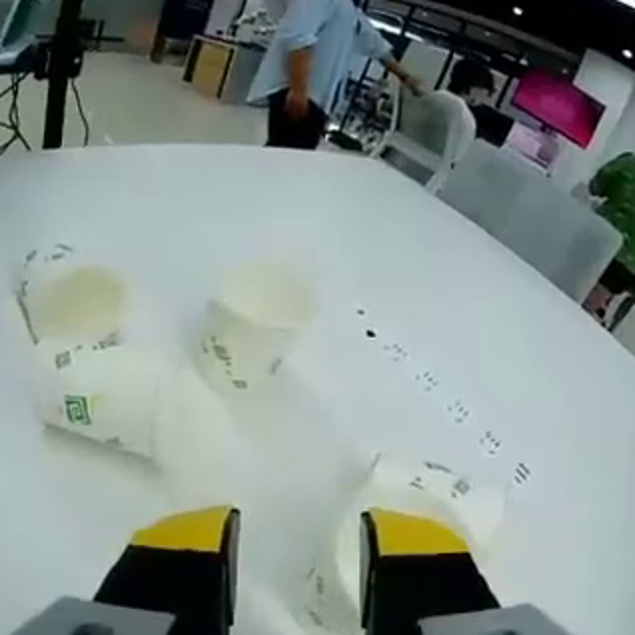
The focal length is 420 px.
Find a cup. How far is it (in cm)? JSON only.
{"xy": [260, 312], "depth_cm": 25.8}
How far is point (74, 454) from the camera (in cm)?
22.1
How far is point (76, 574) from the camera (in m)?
0.165
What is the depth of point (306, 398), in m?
0.323
